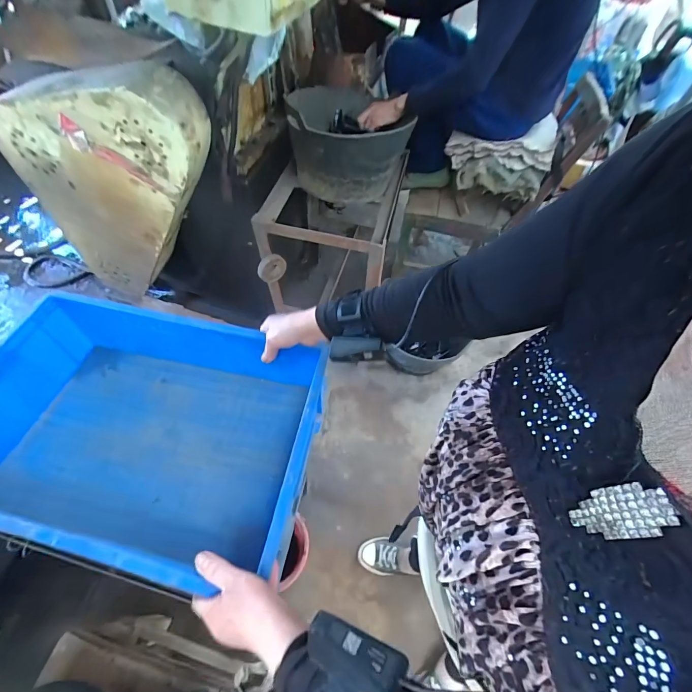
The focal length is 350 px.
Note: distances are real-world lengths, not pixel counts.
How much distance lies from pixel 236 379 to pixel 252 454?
0.154 meters

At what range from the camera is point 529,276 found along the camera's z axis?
0.324 m

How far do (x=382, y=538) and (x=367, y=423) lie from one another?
1.313 feet

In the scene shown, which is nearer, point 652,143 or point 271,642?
point 652,143

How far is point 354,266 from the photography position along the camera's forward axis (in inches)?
51.51

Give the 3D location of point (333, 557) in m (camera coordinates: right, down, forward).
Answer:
(-0.039, 0.642, 1.076)

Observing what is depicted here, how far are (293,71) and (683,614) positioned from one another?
1.412m

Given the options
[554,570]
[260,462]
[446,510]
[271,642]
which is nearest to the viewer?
[554,570]

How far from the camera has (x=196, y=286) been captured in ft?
4.992

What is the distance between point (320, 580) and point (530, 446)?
104.6 cm

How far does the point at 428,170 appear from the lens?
4.575 feet

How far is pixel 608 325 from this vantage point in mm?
202

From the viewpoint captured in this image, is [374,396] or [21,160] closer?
[21,160]

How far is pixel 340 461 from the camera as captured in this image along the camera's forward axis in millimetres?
1247

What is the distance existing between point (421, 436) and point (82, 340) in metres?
1.080

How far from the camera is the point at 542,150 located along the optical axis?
3.794 feet

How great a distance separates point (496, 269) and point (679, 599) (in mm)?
258

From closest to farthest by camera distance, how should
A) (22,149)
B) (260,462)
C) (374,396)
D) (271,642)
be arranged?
1. (271,642)
2. (260,462)
3. (22,149)
4. (374,396)

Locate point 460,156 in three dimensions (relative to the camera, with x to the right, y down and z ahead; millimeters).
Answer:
(401, -667, 1246)

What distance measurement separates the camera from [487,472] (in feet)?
0.744

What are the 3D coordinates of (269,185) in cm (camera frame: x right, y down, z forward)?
(-23.9, -50.0, 110.1)

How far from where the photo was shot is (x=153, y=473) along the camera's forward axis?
60.0 centimetres

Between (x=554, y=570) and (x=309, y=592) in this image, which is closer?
(x=554, y=570)
